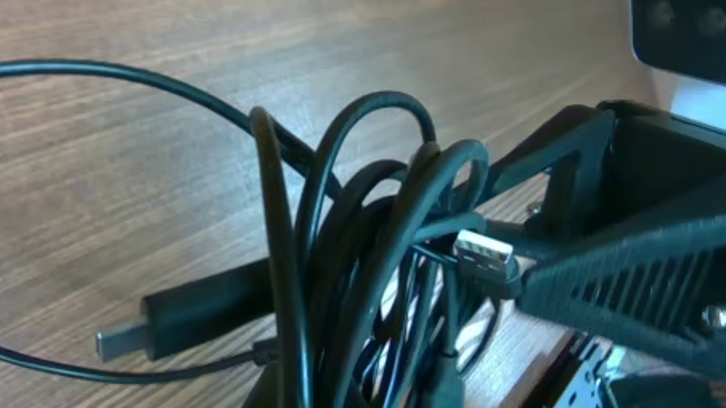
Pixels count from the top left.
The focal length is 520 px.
which is nearer, the spot at pixel (680,222) or the spot at pixel (108,227) Answer: The spot at pixel (680,222).
which is nearer, the spot at pixel (97,151) or the spot at pixel (575,405) Answer: The spot at pixel (97,151).
which is nearer, the spot at pixel (614,206) or the spot at pixel (305,37) Answer: The spot at pixel (614,206).
How far back from the lens is the spot at pixel (182,257) in centimetres? Answer: About 26.4 centimeters.
